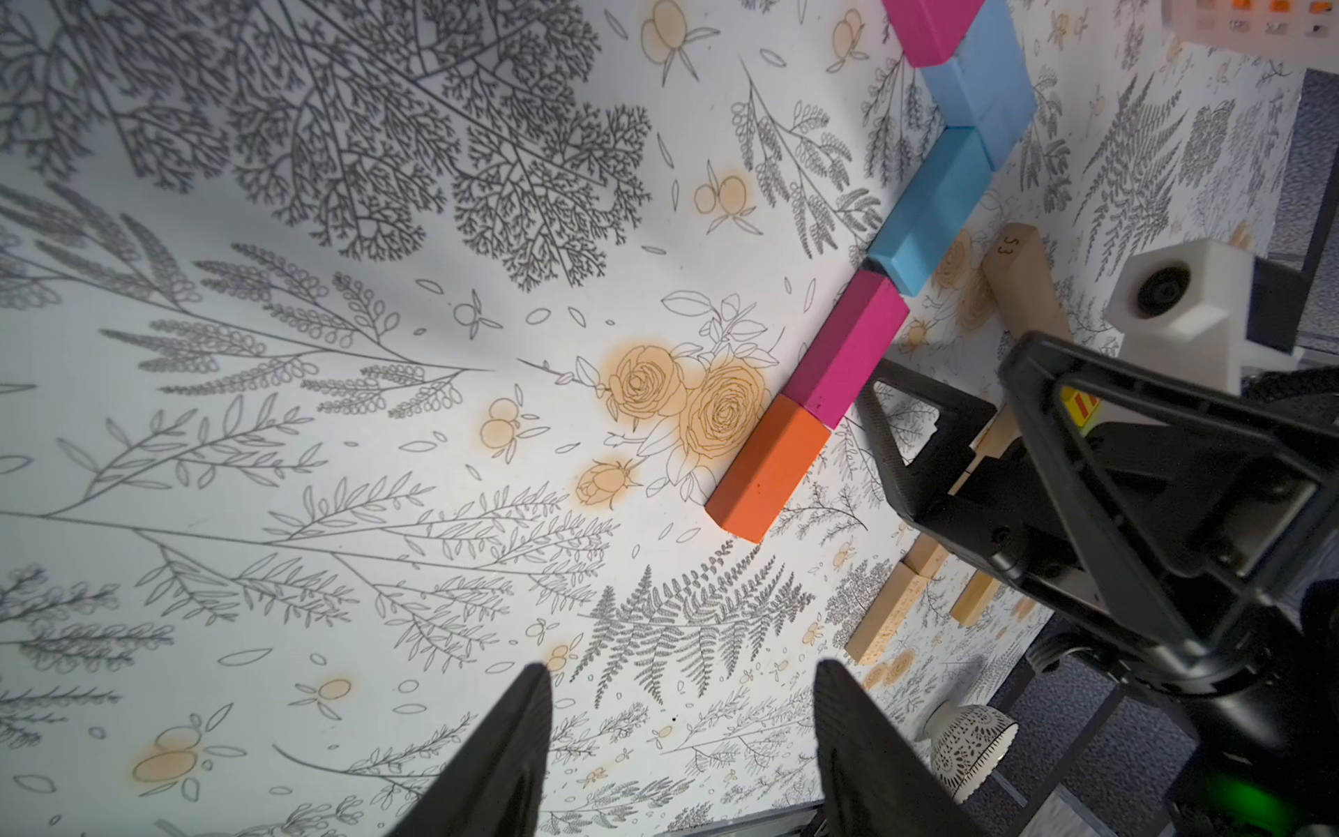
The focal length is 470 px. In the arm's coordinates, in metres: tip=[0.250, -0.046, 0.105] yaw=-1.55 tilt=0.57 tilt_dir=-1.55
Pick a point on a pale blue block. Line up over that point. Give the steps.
Pale blue block: pixel (985, 79)
Going straight down, the gripper lands at: (538, 469)
Error right in the image ≈ 0.179 m
Error up in the image ≈ 0.113 m
Image right, in the arm's axes = (cos(yaw), sin(yaw)) = (cos(-1.55), sin(-1.55)) = (0.021, -1.000)
Image up, in the arm's axes = (-sin(yaw), cos(yaw)) = (1.000, 0.021)
Move = error right * image right + error up * image up = 0.179 * (0.021, -1.000) + 0.113 * (1.000, 0.021) = (0.117, -0.177) m
New position = tip + move = (0.250, -0.046) + (0.117, -0.177) = (0.367, -0.223) m
Distance to move = sqrt(0.117^2 + (-0.177)^2) = 0.212 m
Already lined up (within 0.02 m)? 0.212 >= 0.02, so no
